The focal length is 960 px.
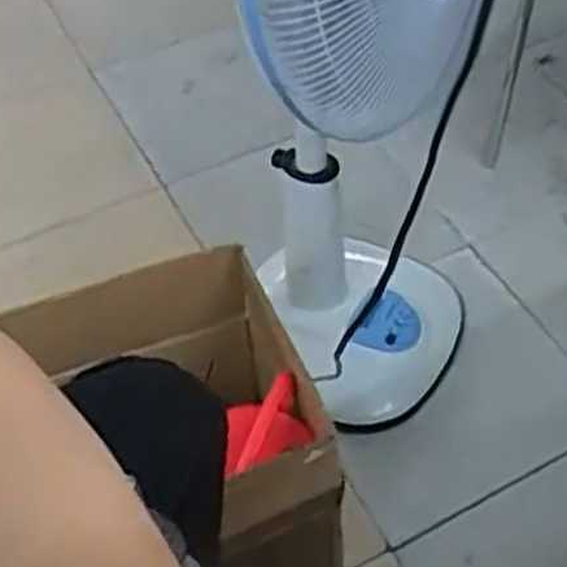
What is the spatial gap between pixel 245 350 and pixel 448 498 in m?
0.353

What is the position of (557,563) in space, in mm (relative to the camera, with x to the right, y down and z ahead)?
(365, 372, 1299)

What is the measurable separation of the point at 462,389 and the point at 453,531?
0.200 m

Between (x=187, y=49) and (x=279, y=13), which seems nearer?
(x=279, y=13)

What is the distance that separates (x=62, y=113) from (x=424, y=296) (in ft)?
3.015

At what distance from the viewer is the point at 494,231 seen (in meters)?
1.674

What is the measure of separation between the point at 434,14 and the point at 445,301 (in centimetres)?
67.7

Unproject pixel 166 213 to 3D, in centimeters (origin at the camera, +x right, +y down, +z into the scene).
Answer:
(-21.9, -13.3, 181.9)

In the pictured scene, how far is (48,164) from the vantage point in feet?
6.763

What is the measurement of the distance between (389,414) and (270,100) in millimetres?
532

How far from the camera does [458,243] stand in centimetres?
165.1

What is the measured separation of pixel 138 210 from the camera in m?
1.889

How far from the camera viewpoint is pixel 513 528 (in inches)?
52.74

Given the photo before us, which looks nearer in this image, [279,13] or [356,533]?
[279,13]

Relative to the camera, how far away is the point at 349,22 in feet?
3.023

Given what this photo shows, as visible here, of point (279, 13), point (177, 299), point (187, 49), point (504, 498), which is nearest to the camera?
point (279, 13)

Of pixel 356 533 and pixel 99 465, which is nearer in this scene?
pixel 99 465

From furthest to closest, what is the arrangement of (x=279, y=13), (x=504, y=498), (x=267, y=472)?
(x=504, y=498), (x=267, y=472), (x=279, y=13)

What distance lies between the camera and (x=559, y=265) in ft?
5.248

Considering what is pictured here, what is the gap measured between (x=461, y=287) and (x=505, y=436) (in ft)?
0.976

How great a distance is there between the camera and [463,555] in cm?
132.2

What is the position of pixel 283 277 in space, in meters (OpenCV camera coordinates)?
(0.001, -0.011, 1.543)

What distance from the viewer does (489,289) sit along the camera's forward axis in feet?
5.233
